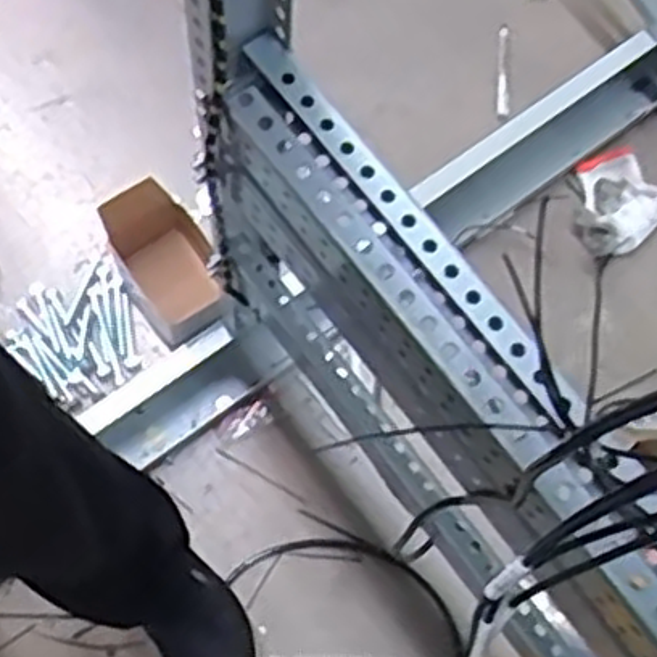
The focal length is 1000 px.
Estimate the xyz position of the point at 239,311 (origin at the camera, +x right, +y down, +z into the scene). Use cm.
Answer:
(-9.8, -1.9, 109.4)

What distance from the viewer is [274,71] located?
0.626 m

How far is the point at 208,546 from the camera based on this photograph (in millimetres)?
1130

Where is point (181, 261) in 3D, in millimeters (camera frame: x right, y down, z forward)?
(-173, -78, 1169)

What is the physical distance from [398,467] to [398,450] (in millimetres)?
15

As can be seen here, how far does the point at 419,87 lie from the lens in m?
1.317

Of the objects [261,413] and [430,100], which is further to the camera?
[430,100]

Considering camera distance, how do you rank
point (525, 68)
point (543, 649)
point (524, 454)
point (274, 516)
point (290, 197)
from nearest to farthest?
point (524, 454)
point (290, 197)
point (543, 649)
point (274, 516)
point (525, 68)

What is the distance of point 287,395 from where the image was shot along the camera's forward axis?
1.156 meters

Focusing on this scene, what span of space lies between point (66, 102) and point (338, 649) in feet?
2.416

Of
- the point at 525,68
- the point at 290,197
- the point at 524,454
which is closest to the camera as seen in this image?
the point at 524,454

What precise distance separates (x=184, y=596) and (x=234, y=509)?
0.120 m

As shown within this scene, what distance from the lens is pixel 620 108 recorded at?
47.30 inches

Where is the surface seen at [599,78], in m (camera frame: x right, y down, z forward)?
(0.322, -0.297, 1.187)

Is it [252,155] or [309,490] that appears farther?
[309,490]

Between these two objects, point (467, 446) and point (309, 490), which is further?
point (309, 490)

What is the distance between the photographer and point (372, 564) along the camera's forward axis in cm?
110.6

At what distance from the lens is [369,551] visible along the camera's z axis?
3.643ft

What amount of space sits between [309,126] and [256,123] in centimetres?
3.4

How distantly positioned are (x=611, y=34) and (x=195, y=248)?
1.999 ft

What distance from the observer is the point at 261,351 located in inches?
45.42

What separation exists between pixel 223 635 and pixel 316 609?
4.27 inches

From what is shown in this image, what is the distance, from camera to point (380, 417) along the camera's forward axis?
861mm
